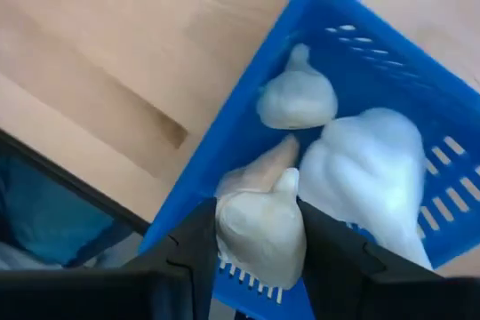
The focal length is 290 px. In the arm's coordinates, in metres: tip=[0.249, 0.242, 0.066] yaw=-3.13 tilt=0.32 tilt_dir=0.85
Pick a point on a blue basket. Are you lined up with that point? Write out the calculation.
Blue basket: at (445, 133)
Going straight down, the gripper lands at: (261, 210)
Gap right in the image ≈ 0.077 m
Gap up in the image ≈ 0.013 m
Image right, in the arm's axes = (cos(yaw), sin(yaw)) = (cos(-3.13), sin(-3.13)) = (-1.000, -0.012)
Image up, in the arm's axes = (-sin(yaw), cos(yaw)) = (0.012, -1.000)
Move = gap right × image right + gap up × image up = 0.077 × (-1.000, -0.012) + 0.013 × (0.012, -1.000) = (-0.077, -0.014) m
New position = tip + move = (0.249, 0.242) + (-0.077, -0.014) = (0.172, 0.228) m
Distance to move = √((-0.077)² + (-0.014)²) = 0.078 m
Lined up (within 0.02 m)? 0.078 ≥ 0.02, so no
